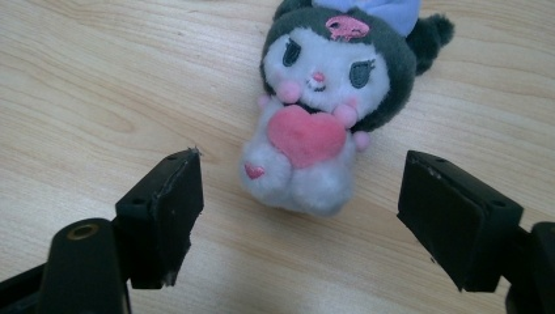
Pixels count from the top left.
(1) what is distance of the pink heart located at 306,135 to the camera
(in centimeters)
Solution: 11.0 centimeters
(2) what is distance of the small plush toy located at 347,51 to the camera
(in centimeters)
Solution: 11.8 centimeters
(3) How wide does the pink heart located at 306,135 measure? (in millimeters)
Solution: 27 millimeters
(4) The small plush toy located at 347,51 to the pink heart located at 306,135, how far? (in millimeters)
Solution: 40 millimeters
